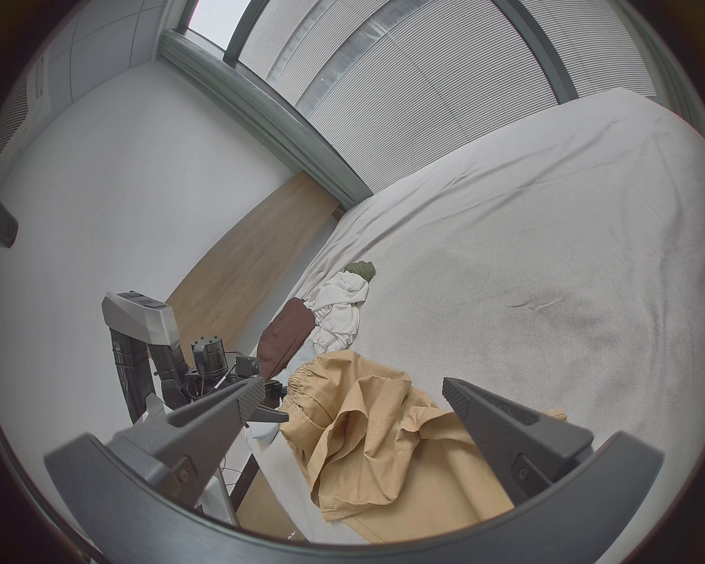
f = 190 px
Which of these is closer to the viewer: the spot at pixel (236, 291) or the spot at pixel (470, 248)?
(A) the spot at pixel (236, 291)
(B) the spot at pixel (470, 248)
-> B
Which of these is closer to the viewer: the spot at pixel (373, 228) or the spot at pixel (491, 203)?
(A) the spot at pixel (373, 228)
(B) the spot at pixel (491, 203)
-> B
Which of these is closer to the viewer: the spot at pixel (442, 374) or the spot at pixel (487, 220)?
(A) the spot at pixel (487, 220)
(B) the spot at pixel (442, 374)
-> B
